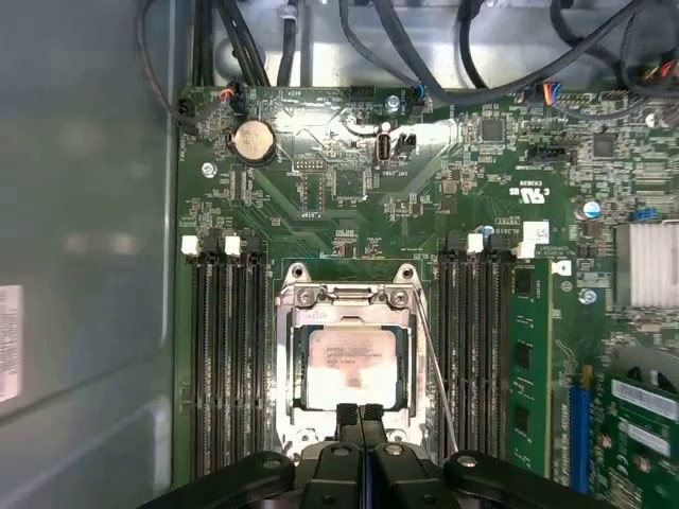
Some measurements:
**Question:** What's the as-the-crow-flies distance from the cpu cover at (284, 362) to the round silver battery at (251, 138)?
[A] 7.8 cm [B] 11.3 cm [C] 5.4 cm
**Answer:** B

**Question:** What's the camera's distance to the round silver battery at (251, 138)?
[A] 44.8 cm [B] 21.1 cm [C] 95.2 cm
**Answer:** B

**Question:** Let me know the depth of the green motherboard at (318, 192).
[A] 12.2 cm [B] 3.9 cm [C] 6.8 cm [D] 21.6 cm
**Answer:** D

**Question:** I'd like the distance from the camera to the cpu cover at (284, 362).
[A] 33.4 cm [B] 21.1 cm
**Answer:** B

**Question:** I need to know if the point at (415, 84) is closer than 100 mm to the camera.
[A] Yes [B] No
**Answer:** B

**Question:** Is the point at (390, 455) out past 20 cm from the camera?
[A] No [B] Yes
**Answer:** A

